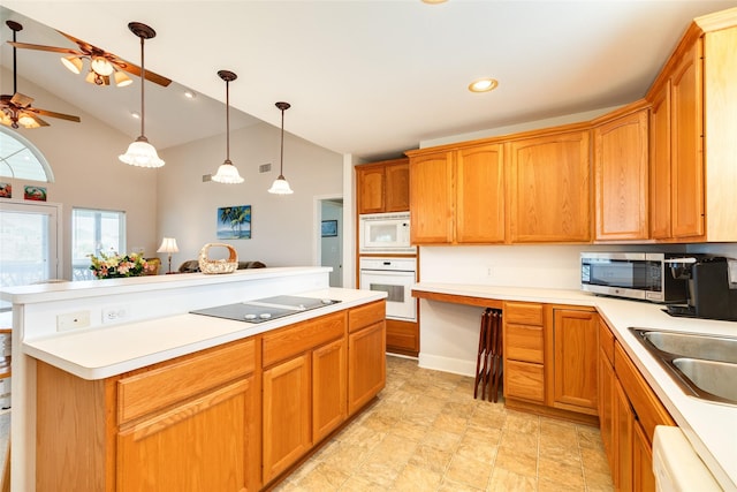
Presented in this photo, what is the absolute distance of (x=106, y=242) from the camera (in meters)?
6.52

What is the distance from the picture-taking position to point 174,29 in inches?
67.9

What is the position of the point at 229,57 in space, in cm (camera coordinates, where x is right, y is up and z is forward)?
(-87, 118, 198)

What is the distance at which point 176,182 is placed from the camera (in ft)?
23.0

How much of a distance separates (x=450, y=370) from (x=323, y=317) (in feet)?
6.65

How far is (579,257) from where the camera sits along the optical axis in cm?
284

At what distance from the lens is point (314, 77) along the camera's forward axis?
87.7 inches

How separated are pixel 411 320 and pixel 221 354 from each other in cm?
263

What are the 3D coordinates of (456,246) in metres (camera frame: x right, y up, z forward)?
(0.89, 0.00, 3.18)

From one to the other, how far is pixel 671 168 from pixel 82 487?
10.1 feet

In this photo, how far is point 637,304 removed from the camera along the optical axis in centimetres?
209

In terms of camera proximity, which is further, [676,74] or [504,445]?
[504,445]

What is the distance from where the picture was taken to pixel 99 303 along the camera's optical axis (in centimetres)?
146

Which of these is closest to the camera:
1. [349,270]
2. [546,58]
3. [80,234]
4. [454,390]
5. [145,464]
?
[145,464]

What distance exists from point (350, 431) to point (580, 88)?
3043 millimetres

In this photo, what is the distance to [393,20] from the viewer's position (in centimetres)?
166

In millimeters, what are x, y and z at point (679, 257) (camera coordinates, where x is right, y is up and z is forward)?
(1820, -67, 1845)

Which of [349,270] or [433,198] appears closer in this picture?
[433,198]

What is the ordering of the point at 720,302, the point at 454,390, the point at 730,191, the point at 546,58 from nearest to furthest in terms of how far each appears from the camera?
the point at 730,191 < the point at 720,302 < the point at 546,58 < the point at 454,390

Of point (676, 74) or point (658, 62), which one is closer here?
point (676, 74)

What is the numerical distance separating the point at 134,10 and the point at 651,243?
143 inches

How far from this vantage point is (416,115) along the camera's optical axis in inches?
113

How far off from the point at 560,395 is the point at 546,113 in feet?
7.72
